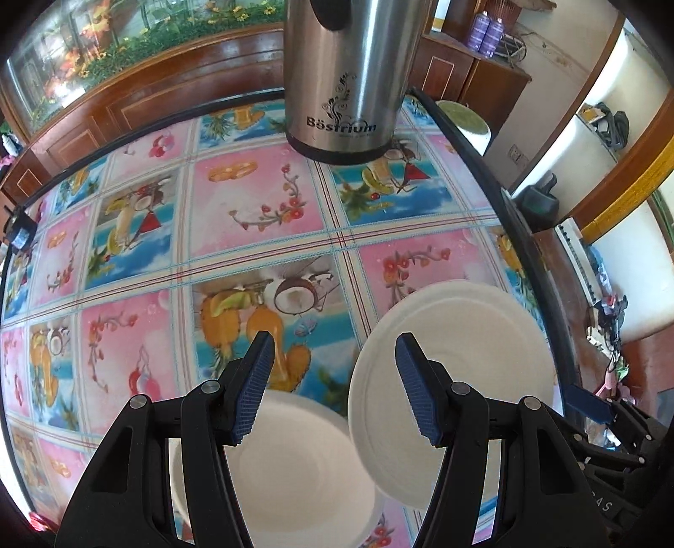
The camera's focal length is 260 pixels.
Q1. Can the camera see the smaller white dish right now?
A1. yes

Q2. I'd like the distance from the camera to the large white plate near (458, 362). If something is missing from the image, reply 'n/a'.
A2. around 172 mm

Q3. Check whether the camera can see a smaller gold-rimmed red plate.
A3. no

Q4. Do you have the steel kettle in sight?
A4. yes

